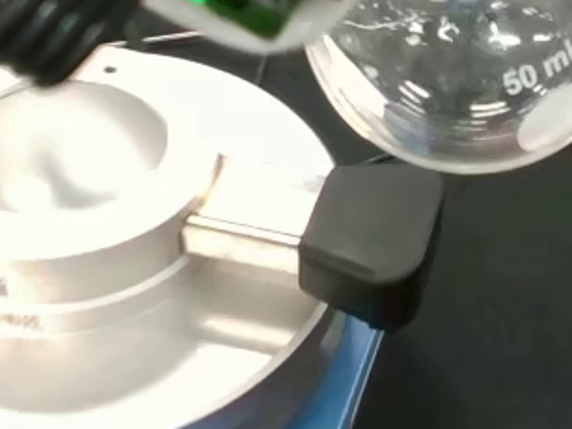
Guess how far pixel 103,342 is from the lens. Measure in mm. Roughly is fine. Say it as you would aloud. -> two hundred eighty-one millimetres
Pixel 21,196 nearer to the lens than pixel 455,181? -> yes
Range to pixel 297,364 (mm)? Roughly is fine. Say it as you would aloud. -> two hundred eighty-five millimetres
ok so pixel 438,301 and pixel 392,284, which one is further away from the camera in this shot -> pixel 438,301
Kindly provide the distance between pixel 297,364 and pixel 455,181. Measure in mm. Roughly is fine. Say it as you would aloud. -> one hundred eighty-five millimetres
